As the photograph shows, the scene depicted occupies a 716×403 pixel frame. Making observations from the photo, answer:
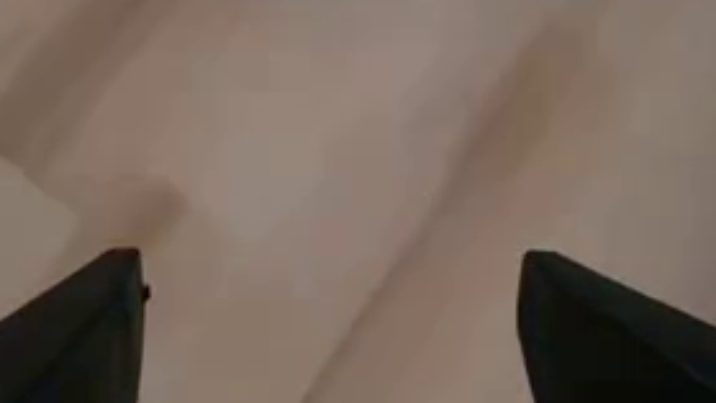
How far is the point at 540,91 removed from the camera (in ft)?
1.054

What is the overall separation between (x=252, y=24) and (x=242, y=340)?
108 millimetres

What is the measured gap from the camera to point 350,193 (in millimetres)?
294

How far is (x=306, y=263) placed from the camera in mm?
287

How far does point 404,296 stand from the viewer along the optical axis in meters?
0.298

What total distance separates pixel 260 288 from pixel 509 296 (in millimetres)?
93

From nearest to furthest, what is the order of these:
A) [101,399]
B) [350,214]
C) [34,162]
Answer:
[101,399] → [34,162] → [350,214]

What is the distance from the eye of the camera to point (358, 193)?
0.967ft

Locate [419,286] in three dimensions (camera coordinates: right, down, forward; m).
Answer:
(0.021, 0.030, 0.301)

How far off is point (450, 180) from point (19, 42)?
0.516ft

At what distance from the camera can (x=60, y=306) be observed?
0.275 ft

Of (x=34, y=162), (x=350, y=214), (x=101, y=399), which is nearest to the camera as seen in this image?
(x=101, y=399)

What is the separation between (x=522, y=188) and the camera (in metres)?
0.316

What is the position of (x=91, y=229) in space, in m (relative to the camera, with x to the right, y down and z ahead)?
(-0.087, 0.009, 0.264)

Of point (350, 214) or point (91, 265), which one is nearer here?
point (91, 265)

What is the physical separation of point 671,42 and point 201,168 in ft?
0.645

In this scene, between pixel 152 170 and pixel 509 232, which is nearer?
pixel 152 170

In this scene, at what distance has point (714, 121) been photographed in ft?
1.139

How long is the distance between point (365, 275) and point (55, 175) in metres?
0.111

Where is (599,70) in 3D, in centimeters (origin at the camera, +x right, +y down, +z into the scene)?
(9.3, -5.1, 33.1)

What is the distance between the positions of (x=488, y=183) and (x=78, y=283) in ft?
0.772

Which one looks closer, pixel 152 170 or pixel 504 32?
pixel 152 170

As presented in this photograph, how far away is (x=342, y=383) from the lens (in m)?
0.289
